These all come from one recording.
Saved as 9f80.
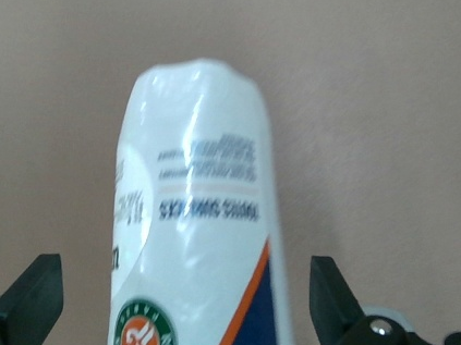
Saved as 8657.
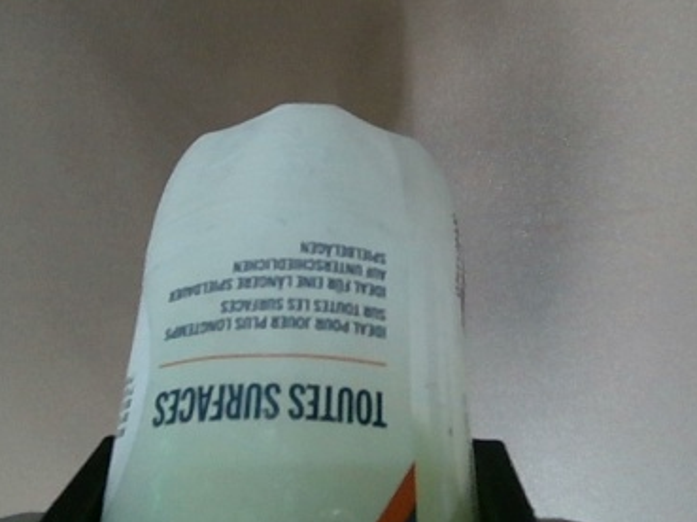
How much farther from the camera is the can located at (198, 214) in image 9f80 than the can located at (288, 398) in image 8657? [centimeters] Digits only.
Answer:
4.0
